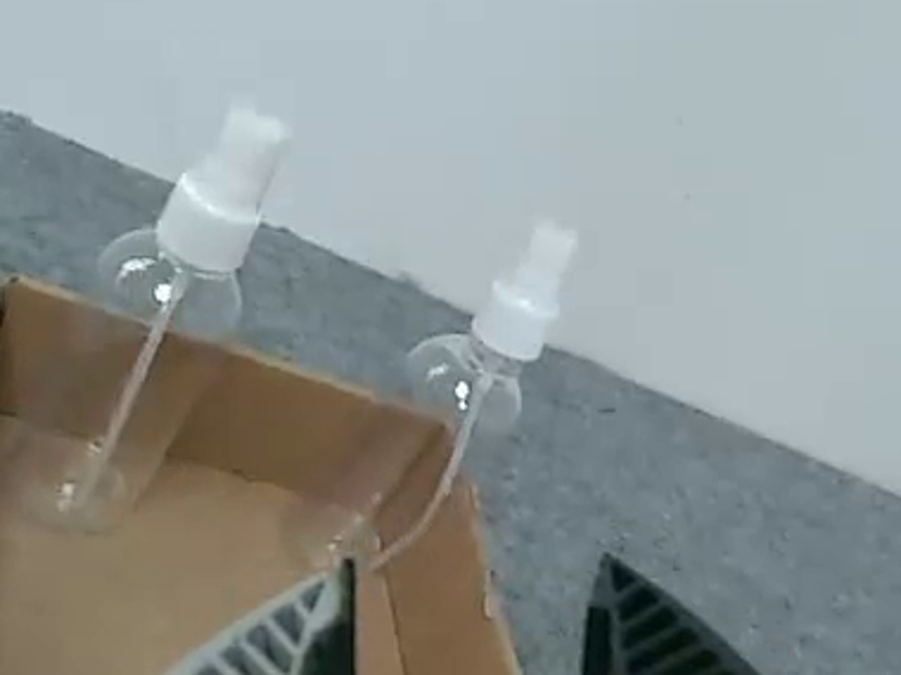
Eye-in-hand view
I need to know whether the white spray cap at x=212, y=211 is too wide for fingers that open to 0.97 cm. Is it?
yes

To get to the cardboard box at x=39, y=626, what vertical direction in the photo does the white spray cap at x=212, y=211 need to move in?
down

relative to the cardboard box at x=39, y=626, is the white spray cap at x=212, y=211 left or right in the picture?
right

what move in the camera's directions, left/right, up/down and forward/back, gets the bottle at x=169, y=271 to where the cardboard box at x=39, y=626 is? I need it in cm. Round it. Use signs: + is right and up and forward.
[-4, -12, -1]

